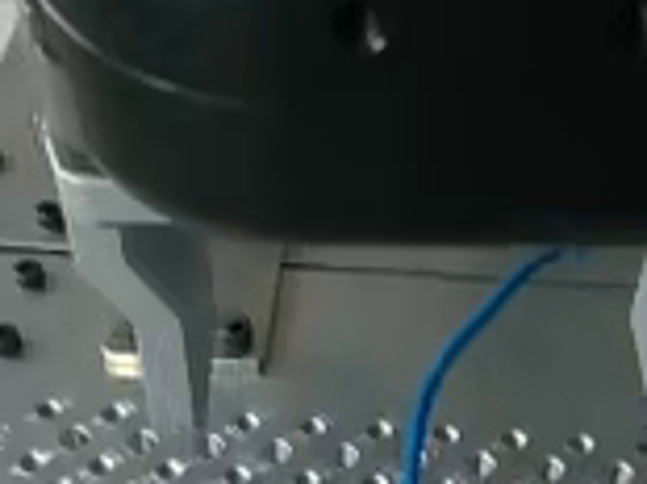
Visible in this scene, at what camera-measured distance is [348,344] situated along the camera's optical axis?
0.402 meters

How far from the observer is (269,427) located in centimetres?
37.7

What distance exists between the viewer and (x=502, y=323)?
0.408 m

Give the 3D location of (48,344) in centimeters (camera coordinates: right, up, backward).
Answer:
(-8.7, -3.3, -40.3)

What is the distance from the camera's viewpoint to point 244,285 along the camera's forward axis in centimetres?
41.5

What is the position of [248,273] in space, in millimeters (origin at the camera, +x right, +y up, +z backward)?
(-25, -10, -419)

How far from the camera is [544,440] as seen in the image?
0.373 metres

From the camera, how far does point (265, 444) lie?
1.218 ft

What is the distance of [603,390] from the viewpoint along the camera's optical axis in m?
0.387

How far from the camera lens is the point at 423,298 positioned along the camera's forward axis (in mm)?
417

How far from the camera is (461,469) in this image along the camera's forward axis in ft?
1.196

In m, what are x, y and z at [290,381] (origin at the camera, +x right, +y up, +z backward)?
(-0.010, -0.043, -0.390)

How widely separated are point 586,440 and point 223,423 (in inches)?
4.27
